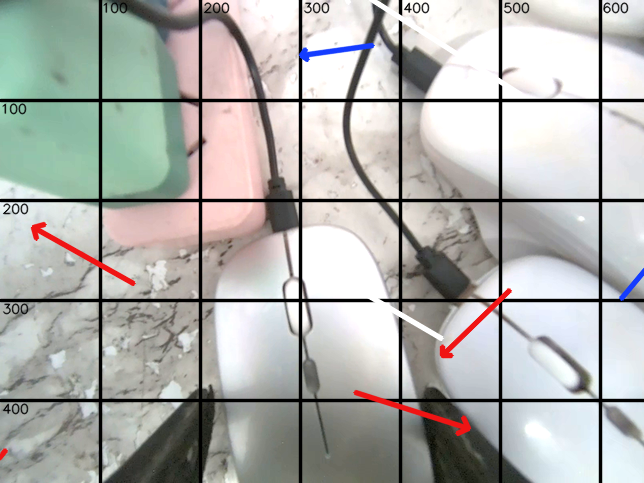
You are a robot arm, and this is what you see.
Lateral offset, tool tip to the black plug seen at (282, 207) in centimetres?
left: 1.0 centimeters

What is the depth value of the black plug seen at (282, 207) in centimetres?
9.7 centimeters

